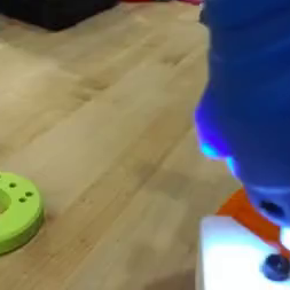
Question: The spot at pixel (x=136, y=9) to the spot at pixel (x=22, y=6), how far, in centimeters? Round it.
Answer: Best guess: 24 centimeters.

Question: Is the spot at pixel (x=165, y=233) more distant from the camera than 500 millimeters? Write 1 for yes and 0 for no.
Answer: 0

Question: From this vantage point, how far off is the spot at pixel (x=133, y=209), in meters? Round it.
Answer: Approximately 0.40 meters.

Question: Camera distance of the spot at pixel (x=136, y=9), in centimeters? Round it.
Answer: The depth is 88 centimeters.

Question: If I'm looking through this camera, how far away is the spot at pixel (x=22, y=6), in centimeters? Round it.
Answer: Its depth is about 73 centimeters.

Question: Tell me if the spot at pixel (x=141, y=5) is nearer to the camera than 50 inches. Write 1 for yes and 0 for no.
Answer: 1

